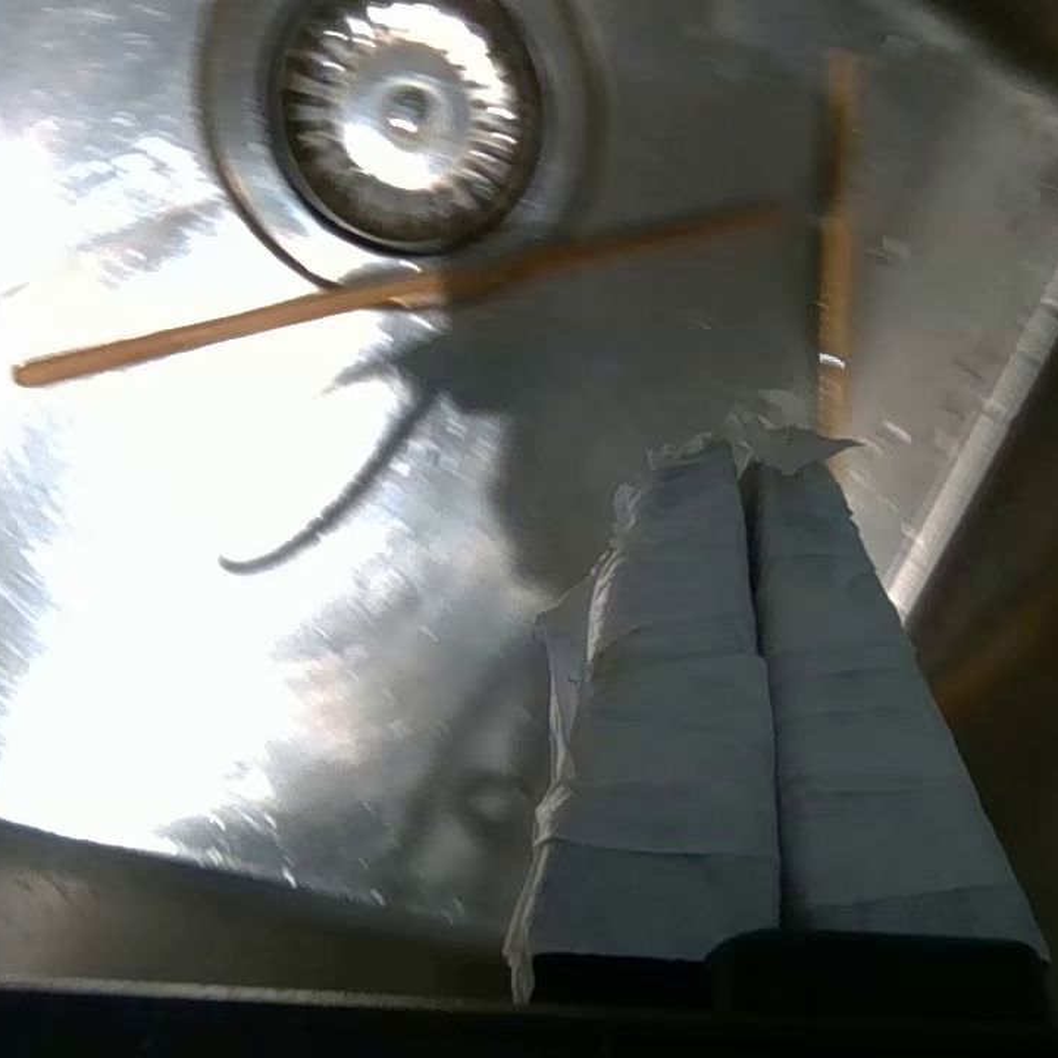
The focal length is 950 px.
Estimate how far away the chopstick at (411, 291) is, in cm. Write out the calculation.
True span ≈ 24.8 cm
Edge pixels: (11, 372), (776, 218)
Span in pixels = sqrt((776 - 11)^2 + (372 - 218)^2) = 780 px
Depth = focal length * true span / span in pixels = 950 * 24.8 / 780 = 30.2 cm
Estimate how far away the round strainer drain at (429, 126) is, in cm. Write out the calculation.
True span ≈ 8.1 cm
Edge pixels: (276, 126), (541, 126)
Span in pixels = 541 - 276 = 265 px
Depth = focal length * true span / span in pixels = 950 * 8.1 / 265 = 29.0 cm
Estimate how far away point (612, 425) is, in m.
0.329
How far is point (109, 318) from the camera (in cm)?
28.7
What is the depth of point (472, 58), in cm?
29.4
